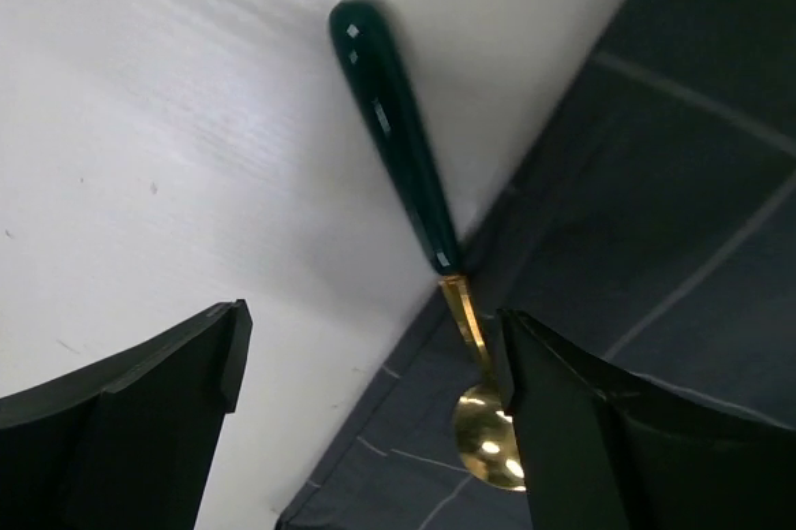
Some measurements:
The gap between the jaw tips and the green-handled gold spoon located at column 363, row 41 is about 2.9 inches.
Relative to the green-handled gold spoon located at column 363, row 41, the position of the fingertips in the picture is lower.
